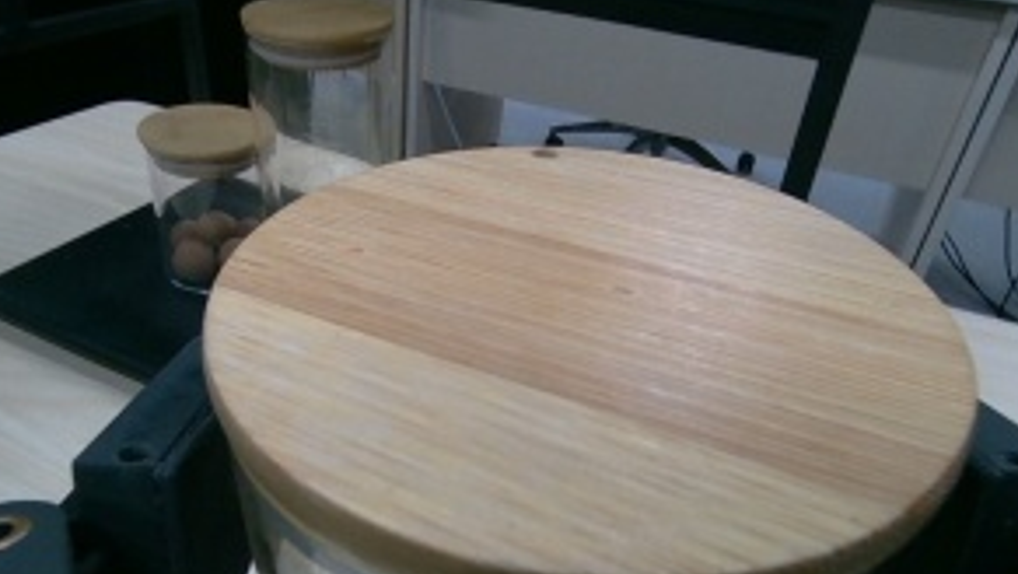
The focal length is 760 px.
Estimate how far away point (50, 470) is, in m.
0.322
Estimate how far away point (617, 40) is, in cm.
162.0
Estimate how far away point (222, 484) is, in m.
0.078
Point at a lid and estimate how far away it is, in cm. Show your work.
Position in the image: (589, 369)
Edges: (209, 368), (974, 410)
Apparent size = sqrt((974 - 209)^2 + (410 - 368)^2) = 766 px
Actual size ≈ 6.3 cm
Distance = focal length * actual size / apparent size = 760 * 6.3 / 766 = 6.3 cm
